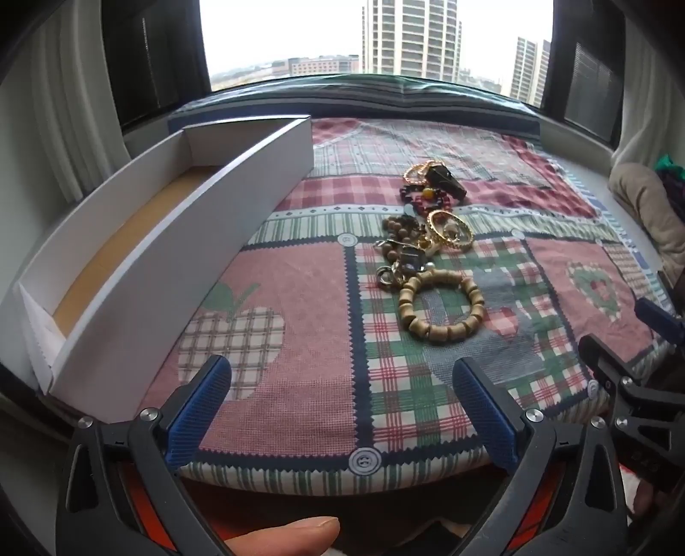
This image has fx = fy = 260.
How much extra depth does pixel (432, 137) have over pixel (204, 326) in centimeters? Just the number. Answer: 31.7
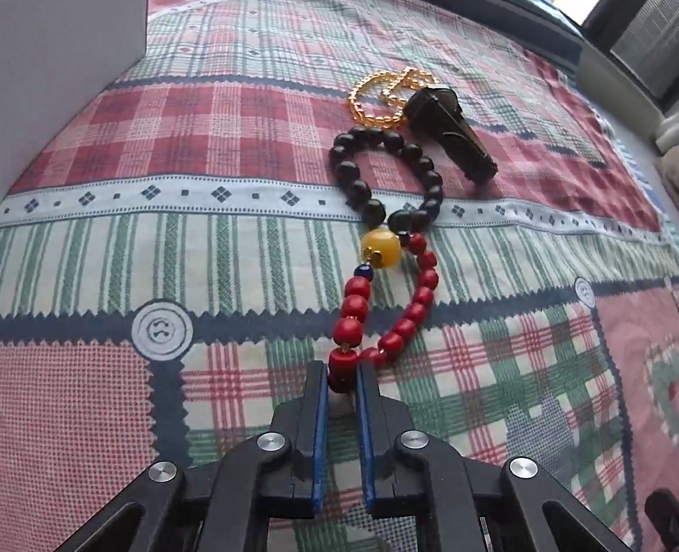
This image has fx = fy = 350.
How much extra depth does pixel (576, 116) have over pixel (428, 358) in centimeters? Just the number. Answer: 28.2
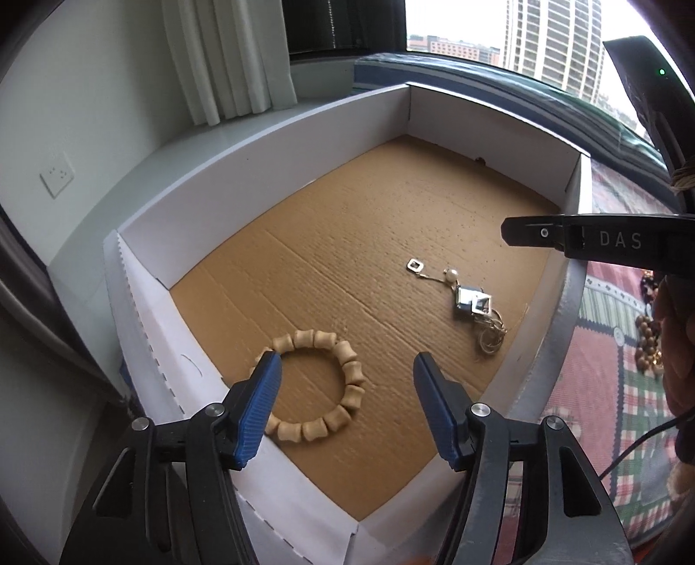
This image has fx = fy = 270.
How much extra depth does pixel (309, 154) have over pixel (385, 411) in centimeters? Just the number. Answer: 13.3
